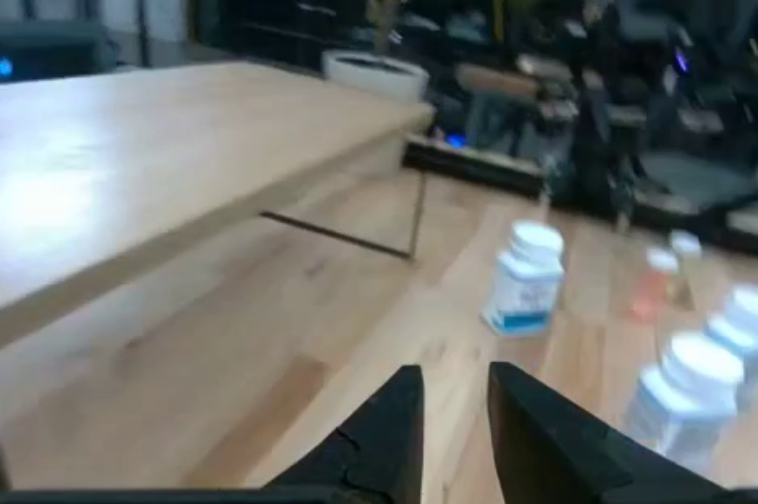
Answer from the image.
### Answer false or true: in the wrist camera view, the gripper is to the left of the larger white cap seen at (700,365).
true

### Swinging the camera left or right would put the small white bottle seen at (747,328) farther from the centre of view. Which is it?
left

